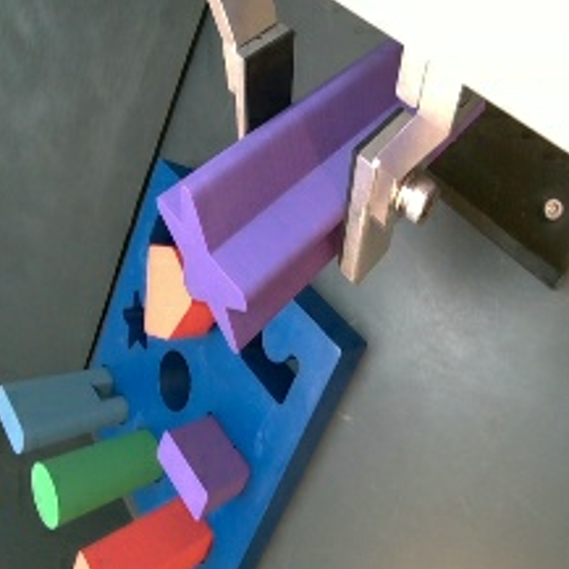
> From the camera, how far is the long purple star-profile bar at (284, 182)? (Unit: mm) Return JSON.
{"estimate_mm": 129}
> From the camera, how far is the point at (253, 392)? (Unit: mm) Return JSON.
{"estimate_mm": 329}
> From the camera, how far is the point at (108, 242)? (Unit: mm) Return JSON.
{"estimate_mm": 482}
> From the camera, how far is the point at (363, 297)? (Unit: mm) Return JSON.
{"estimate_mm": 333}
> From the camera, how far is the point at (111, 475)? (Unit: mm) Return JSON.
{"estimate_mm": 340}
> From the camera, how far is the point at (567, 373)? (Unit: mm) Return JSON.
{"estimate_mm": 259}
